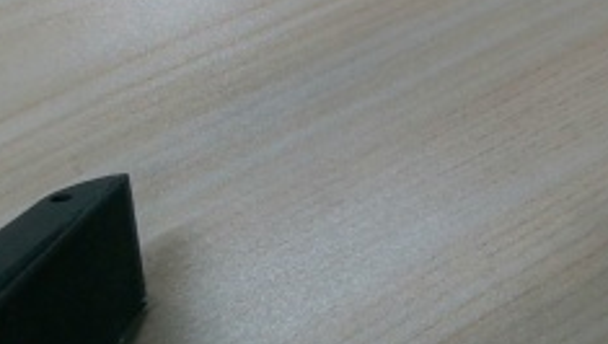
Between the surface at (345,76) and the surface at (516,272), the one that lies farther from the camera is the surface at (345,76).
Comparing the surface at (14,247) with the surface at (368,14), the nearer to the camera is the surface at (14,247).
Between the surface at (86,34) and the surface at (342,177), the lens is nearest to the surface at (342,177).
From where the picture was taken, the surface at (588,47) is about 116mm away.
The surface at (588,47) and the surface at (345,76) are 54mm apart.
